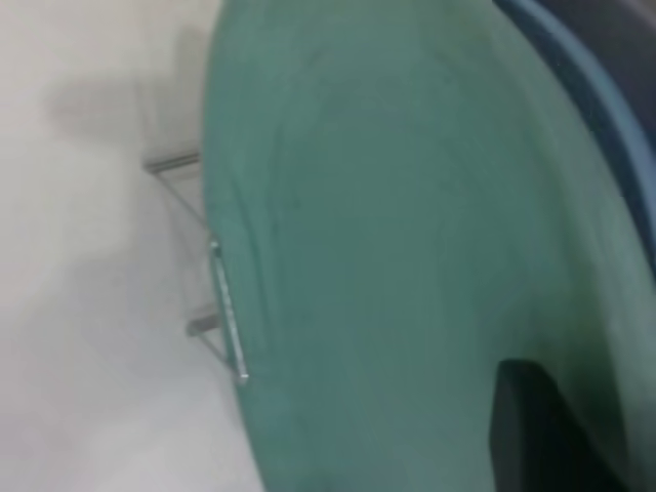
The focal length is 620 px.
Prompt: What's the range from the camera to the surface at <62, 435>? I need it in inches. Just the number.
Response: 12.5

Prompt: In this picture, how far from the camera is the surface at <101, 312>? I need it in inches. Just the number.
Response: 12.3

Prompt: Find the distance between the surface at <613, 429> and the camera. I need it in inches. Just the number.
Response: 4.5

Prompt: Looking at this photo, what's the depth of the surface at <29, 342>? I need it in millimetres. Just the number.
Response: 303

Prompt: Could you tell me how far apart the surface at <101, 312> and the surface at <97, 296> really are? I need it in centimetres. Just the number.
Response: 0.8

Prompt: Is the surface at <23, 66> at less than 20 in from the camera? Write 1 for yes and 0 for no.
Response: 1

